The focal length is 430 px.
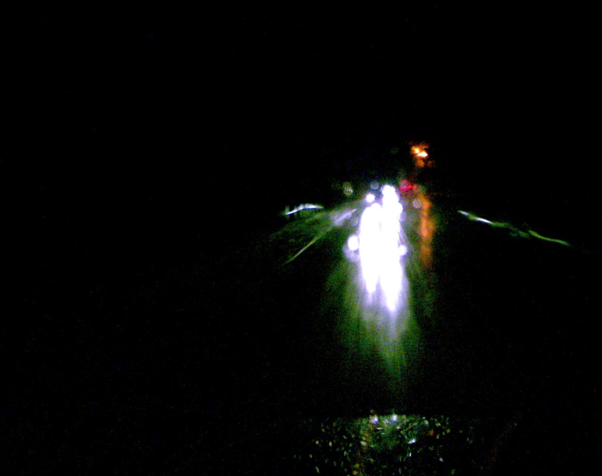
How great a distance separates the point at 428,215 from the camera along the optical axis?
2347cm

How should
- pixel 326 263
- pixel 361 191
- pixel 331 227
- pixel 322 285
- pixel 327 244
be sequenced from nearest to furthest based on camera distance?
pixel 322 285 → pixel 326 263 → pixel 327 244 → pixel 331 227 → pixel 361 191

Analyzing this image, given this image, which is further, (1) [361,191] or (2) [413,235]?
(1) [361,191]

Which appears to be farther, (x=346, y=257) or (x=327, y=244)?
(x=327, y=244)

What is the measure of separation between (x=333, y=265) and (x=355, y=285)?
212cm

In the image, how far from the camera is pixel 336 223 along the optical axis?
781 inches

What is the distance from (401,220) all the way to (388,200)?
51.7ft

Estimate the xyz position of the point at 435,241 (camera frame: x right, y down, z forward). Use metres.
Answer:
(4.09, 0.14, 12.93)

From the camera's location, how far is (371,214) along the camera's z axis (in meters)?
26.2

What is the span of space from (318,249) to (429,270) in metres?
4.41

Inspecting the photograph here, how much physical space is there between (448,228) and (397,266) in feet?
26.7

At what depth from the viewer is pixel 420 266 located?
9.12 metres

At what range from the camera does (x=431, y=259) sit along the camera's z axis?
9828 millimetres

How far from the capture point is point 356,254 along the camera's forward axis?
1131 cm

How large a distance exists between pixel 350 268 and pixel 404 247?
125 inches

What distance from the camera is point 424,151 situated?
64.9 metres

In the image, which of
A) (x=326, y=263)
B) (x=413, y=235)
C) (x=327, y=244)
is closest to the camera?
(x=326, y=263)

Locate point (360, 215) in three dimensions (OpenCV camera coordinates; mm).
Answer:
(3574, -1374, 26329)

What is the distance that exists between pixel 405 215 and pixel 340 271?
16650 mm

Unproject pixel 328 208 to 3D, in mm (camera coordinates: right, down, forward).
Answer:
(2140, -2325, 34303)

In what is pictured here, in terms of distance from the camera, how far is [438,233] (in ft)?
50.1

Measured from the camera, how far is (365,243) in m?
13.3

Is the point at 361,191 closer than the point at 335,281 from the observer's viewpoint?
No
